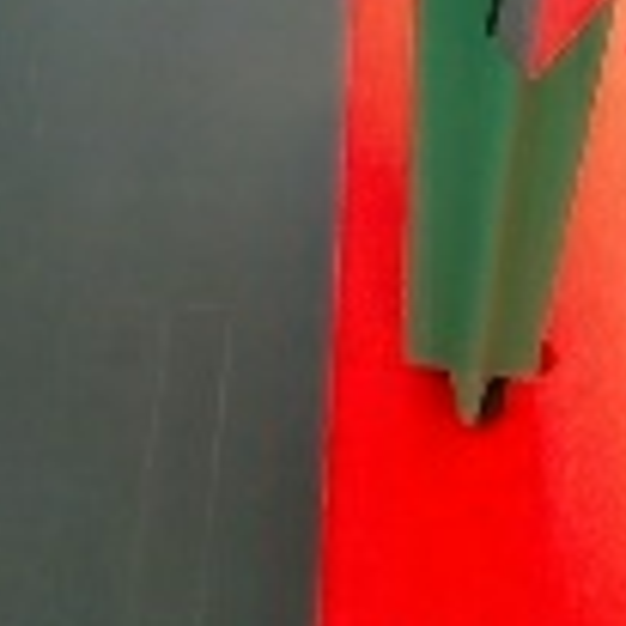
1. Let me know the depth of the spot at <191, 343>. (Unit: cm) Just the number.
32.8
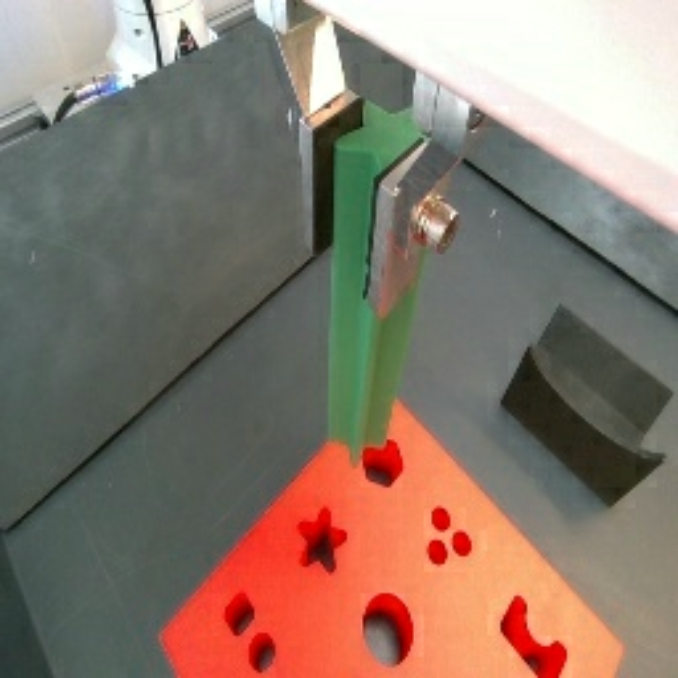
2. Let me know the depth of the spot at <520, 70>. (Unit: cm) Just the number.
7.0
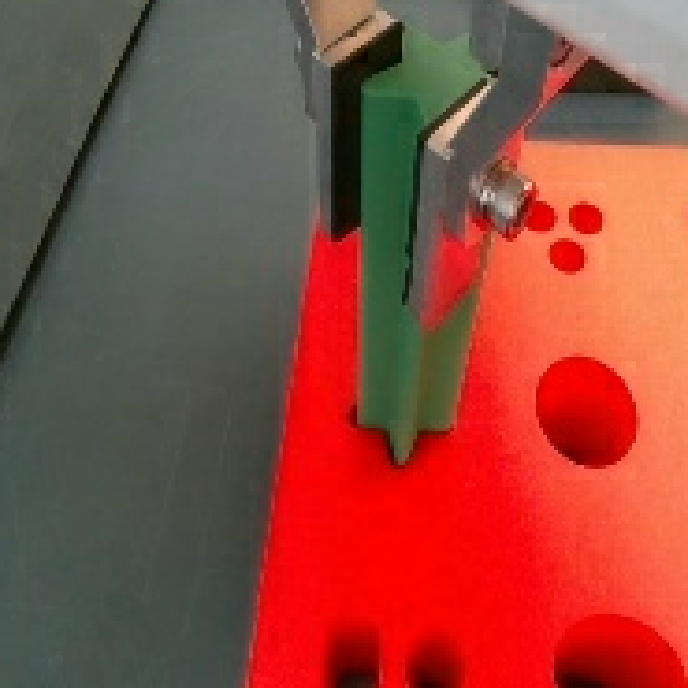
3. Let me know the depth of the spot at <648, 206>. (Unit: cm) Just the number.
25.0
